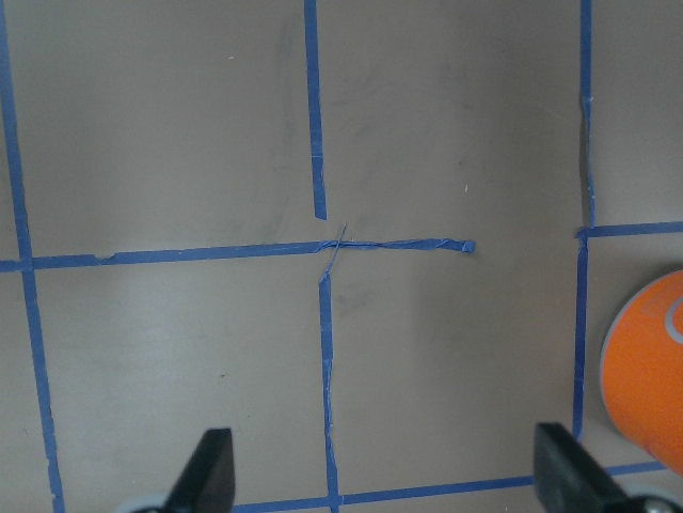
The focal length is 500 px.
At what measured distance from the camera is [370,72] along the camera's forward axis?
1.340 feet

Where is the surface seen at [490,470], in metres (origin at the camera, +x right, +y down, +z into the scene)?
(0.140, 0.202, 0.471)

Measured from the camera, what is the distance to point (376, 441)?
0.455 meters

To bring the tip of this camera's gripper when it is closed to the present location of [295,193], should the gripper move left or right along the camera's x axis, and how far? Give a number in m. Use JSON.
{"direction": "left", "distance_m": 0.053}

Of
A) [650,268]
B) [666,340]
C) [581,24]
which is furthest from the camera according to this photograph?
[650,268]

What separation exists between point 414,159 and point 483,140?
0.205 ft

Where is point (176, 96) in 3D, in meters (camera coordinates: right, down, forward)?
(-0.134, -0.130, 0.397)

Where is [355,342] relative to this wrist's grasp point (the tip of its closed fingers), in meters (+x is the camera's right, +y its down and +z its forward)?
(-0.001, 0.017, 0.280)

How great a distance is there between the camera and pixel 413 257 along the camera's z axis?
0.434 metres

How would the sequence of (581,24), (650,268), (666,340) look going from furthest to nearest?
(650,268), (581,24), (666,340)

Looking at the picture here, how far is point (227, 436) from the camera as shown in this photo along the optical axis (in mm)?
141

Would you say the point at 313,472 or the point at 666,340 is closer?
the point at 666,340

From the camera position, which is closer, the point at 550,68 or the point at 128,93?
the point at 128,93

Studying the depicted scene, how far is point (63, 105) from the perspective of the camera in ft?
1.280

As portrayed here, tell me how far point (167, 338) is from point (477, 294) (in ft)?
0.901

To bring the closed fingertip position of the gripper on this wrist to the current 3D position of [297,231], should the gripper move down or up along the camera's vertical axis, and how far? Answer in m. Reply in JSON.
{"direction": "up", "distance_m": 0.081}

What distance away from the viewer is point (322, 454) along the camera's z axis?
17.81 inches

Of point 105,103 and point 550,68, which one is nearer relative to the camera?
point 105,103

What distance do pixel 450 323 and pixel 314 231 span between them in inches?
5.83

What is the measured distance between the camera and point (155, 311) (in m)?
0.420

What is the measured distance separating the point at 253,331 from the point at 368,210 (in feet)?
0.476

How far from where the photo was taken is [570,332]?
1.503ft

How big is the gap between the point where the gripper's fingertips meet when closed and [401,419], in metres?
0.311

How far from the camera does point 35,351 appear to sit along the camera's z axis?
415 millimetres

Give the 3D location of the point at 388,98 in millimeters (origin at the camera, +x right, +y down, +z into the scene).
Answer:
(38, -133, 413)

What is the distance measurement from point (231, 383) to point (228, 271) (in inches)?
3.89

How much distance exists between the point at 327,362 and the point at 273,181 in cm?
16.5
